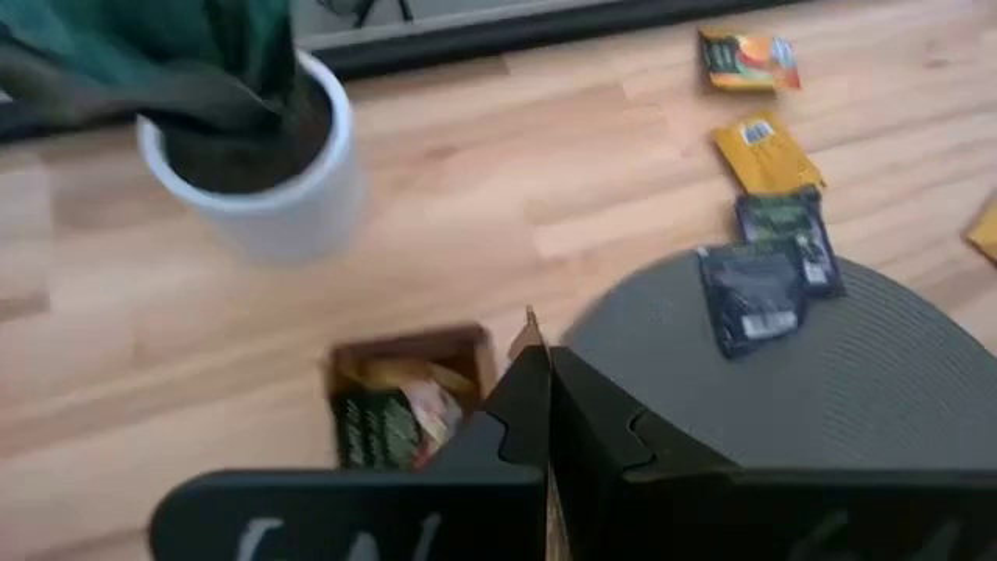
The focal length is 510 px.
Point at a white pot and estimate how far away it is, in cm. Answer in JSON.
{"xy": [288, 223], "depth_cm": 25.0}
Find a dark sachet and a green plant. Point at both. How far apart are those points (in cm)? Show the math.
Dark sachet: pixel (750, 271), depth ~ 31.8 cm
Green plant: pixel (184, 61), depth ~ 17.1 cm
Difference across the image ~ 27.4 cm
Depth difference = 31.8 - 17.1 = 14.7 cm
Total distance = sqrt(difference across the image**2 + depth difference**2) = sqrt(27.4**2 + 14.7**2) = 31.1 cm
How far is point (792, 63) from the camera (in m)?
0.374
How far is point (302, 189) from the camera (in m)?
0.235
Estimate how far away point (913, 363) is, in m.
0.329
